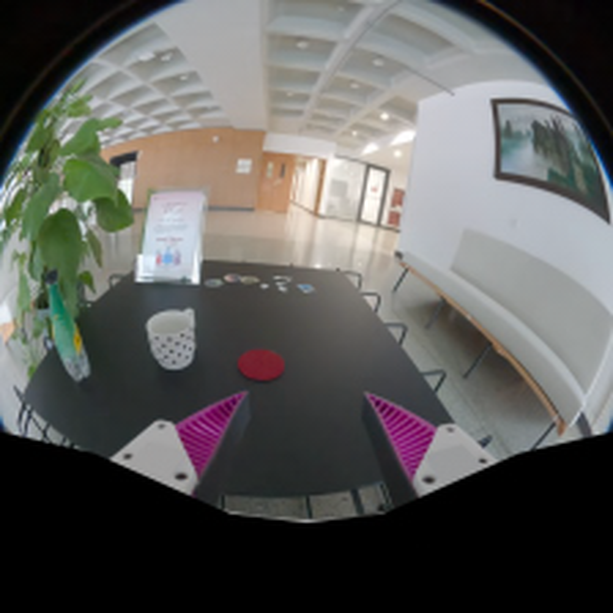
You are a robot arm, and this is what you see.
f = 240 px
Which of the dark table at (288,384) and the glazed doors at (343,187) is the camera farther from?

the glazed doors

If you stretched a string from the glazed doors at (343,187) straight to the white cup at (173,340), how long would it be? Use m.

around 7.49 m

Estimate how far from the lens the red lid at (261,362) is. Use m.

around 0.45 m

What's the range from the camera to the white cup at (173,340)? Use m.

around 0.35 m

So how far is the red lid at (261,362) from the dark table at (288,384)? Use m.

around 0.07 m

Compute the depth of the point at (469,285) in camera coordinates. Use m.

around 1.33 m

